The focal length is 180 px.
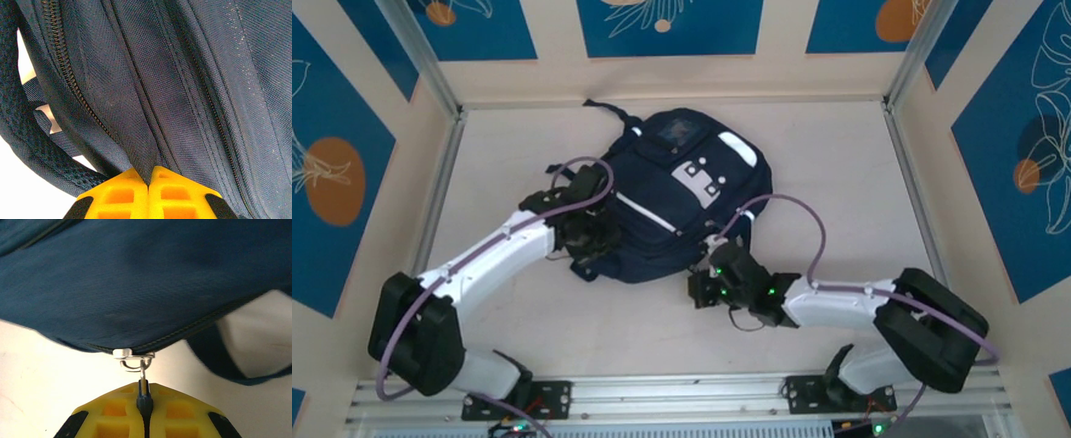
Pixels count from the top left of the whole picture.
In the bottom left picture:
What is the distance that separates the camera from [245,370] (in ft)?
0.347

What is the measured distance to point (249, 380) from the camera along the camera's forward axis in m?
0.102

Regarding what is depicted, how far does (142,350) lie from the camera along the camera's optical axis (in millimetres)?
76

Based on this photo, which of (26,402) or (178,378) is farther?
(26,402)

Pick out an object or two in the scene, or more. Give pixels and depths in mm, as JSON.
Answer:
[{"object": "silver slider", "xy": [123, 352], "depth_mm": 76}]

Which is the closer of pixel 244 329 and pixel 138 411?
pixel 138 411

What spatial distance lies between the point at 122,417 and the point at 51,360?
0.171m

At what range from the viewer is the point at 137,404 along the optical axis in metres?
0.068

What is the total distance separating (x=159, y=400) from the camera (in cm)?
7.2

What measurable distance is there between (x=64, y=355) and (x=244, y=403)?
0.168 metres

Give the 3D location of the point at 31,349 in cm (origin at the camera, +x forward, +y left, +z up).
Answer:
(22.5, 14.4, -2.7)

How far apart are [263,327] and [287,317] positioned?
0.012 m

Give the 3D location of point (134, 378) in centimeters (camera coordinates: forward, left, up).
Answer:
(14.3, 0.8, -4.0)

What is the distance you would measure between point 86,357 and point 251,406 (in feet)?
0.459

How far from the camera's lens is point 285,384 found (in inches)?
3.75

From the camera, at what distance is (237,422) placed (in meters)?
0.103

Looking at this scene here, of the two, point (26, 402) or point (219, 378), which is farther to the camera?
point (26, 402)

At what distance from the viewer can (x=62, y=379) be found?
18.6 cm
